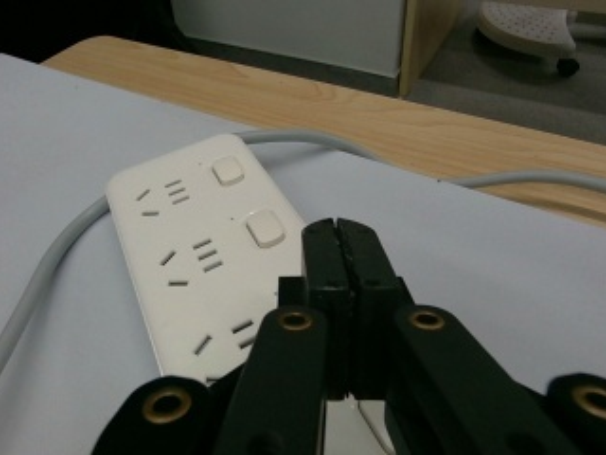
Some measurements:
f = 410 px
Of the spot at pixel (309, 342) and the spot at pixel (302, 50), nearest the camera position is the spot at pixel (309, 342).
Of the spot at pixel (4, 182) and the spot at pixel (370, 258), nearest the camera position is the spot at pixel (370, 258).
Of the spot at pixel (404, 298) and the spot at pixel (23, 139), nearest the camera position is the spot at pixel (404, 298).
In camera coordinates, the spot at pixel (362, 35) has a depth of one hundred twenty-nine centimetres.
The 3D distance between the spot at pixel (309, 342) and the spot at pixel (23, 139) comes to thirty centimetres.
